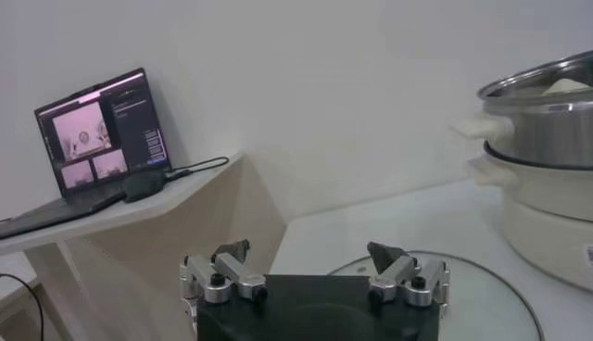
Out of the point at (154, 320) and the point at (258, 246), the one further from the camera is the point at (154, 320).
The depth of the point at (335, 244) is 59 cm.
In this image, the depth of the point at (344, 56) is roughly 65 cm.
The point at (304, 237) has a depth from the camera of 65 cm.
Along the camera's viewing axis, the point at (78, 244) is 91 cm out.
